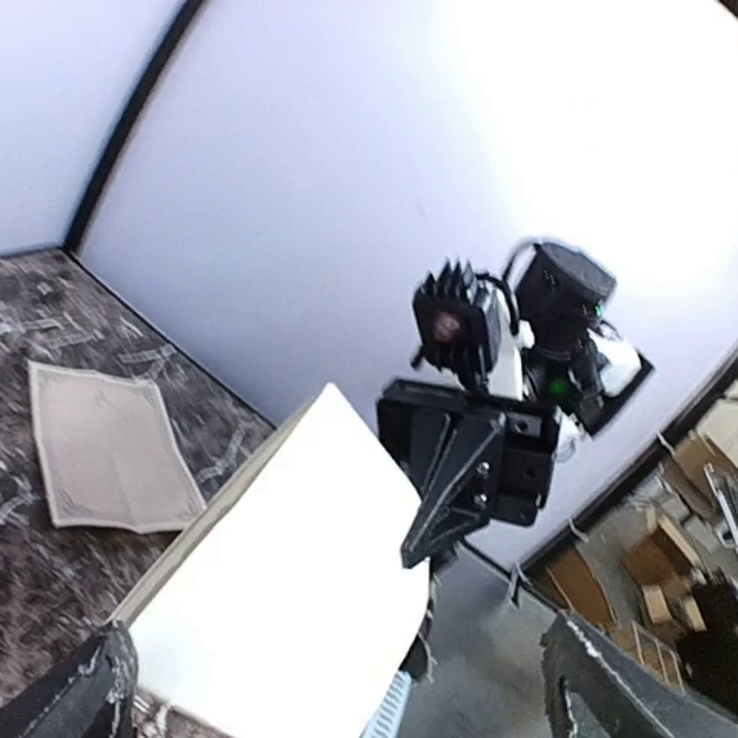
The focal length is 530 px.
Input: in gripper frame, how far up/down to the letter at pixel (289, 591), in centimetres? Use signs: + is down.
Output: 5.4
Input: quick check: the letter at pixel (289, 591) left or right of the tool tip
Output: left
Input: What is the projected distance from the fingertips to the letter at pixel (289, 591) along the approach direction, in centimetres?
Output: 6.6
